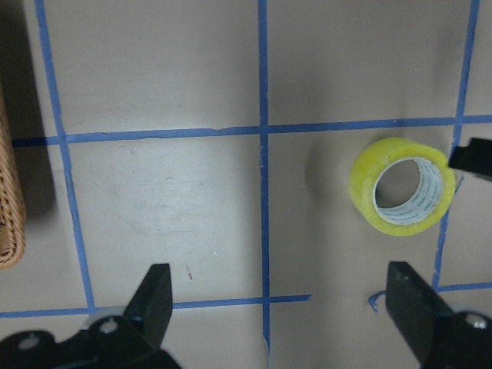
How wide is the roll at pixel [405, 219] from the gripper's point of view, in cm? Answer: I'd put it at 11.7 centimetres.
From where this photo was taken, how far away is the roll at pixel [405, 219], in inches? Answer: About 16.6 inches.
